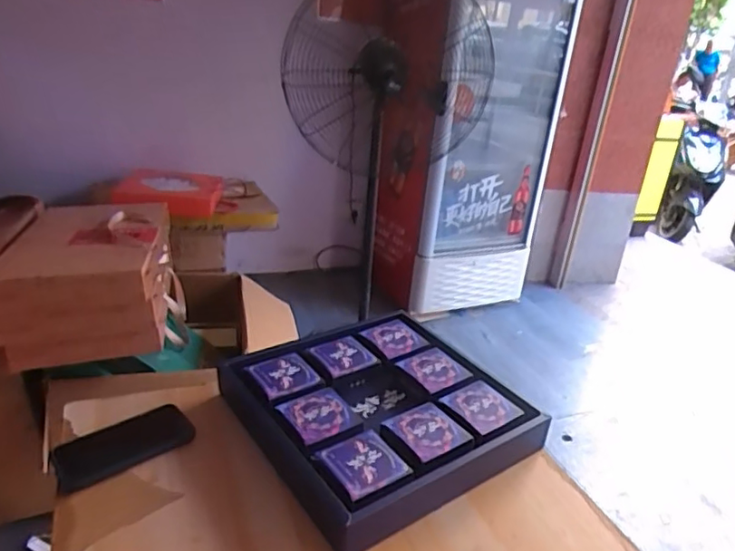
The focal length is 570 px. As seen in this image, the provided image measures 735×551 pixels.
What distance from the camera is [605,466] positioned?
2.052 metres

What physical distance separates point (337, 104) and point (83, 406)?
1351 millimetres

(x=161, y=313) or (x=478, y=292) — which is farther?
(x=478, y=292)

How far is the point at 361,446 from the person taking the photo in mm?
721

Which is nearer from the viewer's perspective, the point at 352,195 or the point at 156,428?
the point at 156,428

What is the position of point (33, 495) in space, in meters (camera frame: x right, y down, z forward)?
(-0.819, 0.538, 1.465)

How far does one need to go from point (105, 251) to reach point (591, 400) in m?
1.977

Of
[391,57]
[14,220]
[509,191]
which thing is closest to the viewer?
[14,220]

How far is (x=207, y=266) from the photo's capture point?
7.966ft

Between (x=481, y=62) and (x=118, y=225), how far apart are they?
4.431 feet

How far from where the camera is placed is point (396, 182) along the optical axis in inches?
103.86

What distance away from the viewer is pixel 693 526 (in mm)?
1823

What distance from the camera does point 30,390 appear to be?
1387 mm

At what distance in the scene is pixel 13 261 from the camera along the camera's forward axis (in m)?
1.222

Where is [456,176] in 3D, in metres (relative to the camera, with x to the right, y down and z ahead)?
(0.417, -0.465, 2.644)

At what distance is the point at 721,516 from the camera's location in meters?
1.918

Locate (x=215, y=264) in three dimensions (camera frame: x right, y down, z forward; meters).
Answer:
(-0.630, -0.050, 2.413)

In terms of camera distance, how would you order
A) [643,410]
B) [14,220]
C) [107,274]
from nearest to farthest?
[107,274], [14,220], [643,410]

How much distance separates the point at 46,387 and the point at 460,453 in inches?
43.47

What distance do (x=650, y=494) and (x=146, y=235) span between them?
70.57 inches

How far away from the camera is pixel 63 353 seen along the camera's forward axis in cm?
129.4

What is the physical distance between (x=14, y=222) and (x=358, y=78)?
1.049m

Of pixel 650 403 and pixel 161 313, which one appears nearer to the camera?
pixel 161 313
